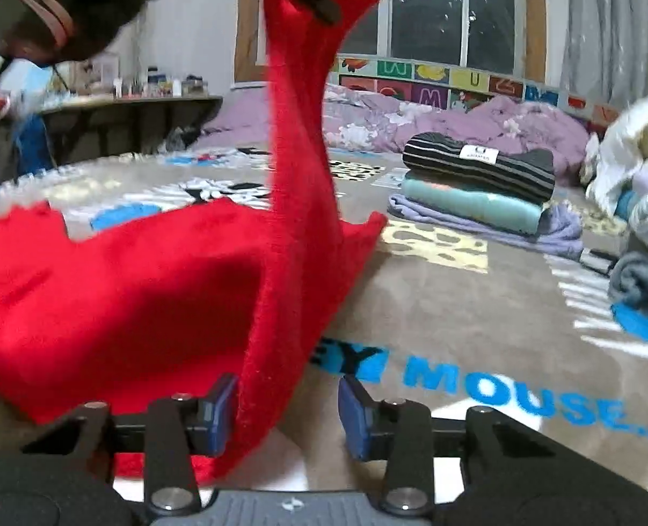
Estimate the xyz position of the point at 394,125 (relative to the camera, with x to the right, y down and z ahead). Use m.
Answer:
(0.279, -0.533, 1.476)

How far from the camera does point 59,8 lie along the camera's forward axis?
0.112 metres

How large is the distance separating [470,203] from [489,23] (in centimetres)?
155.5

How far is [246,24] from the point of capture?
1.831 metres

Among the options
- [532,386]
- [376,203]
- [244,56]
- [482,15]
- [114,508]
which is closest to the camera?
[114,508]

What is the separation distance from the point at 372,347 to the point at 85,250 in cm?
26.0

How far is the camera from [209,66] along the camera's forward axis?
1.961m

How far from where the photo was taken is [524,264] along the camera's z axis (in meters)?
0.412

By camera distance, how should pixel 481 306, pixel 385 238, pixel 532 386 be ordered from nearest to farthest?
pixel 532 386, pixel 481 306, pixel 385 238

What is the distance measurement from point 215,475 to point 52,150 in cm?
161.5

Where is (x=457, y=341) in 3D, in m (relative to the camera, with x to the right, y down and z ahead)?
(0.090, 0.051, 0.253)

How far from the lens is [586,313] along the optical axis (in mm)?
307

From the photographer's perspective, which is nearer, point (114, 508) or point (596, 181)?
point (114, 508)

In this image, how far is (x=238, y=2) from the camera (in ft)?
5.870

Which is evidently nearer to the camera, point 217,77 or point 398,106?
point 398,106

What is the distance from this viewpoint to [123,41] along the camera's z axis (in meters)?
1.908

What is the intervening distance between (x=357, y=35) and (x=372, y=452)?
1.993m

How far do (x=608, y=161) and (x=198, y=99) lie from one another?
1.930 metres

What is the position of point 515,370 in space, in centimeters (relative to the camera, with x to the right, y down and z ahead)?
(12.1, 6.5, 22.5)

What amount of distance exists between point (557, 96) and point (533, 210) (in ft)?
4.710

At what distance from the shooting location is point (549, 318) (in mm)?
295

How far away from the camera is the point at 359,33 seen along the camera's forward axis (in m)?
1.705

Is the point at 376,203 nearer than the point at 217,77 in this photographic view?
Yes
